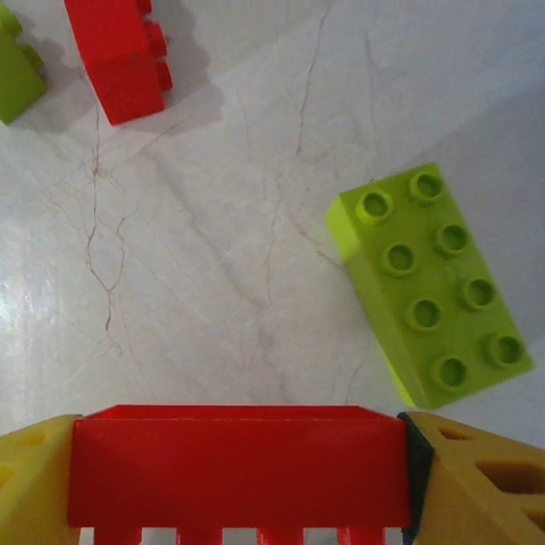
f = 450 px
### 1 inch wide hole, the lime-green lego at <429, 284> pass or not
No

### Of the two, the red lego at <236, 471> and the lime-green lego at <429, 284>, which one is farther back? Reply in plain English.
It's the lime-green lego.

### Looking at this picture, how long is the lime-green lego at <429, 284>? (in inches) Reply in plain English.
Around 2.4 inches, longest side.

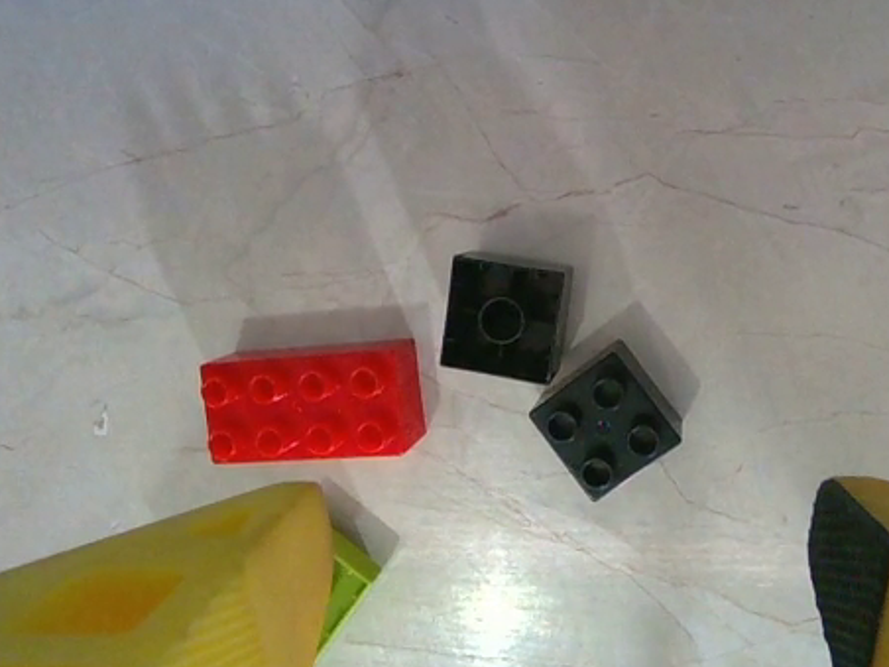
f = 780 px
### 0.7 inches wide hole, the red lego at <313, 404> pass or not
No

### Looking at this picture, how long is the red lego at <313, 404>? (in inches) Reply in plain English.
Around 2.6 inches, longest side.

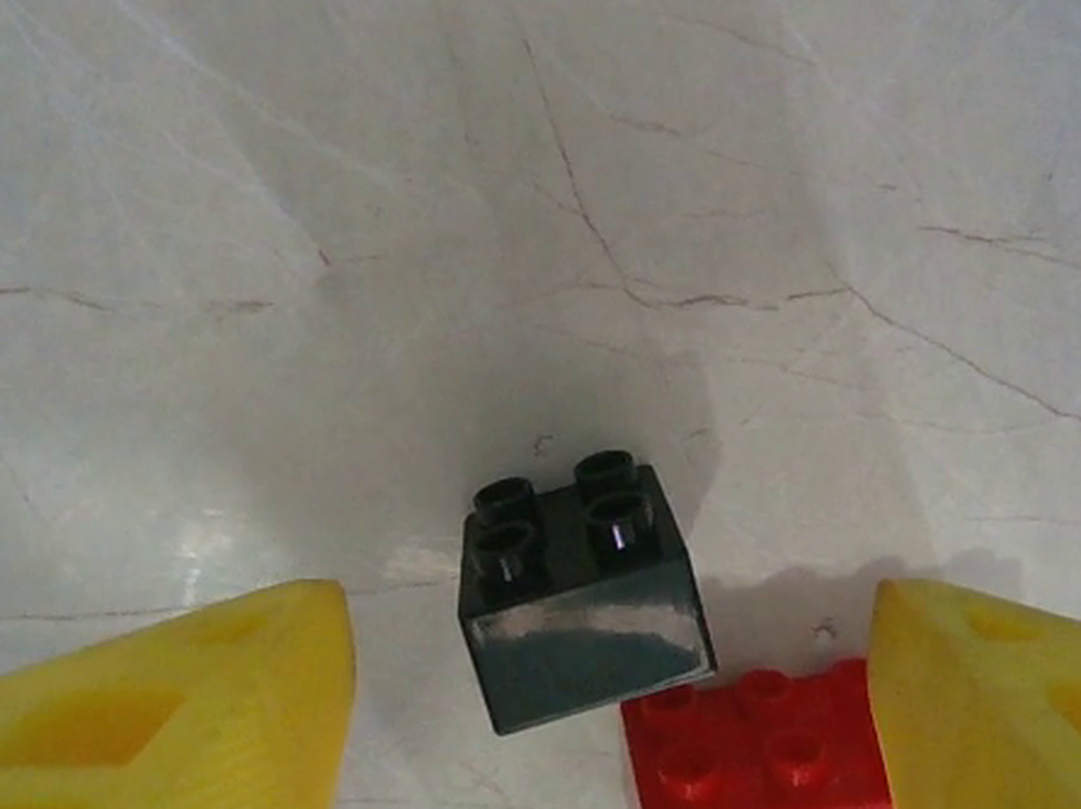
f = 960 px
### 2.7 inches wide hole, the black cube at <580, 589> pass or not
Yes

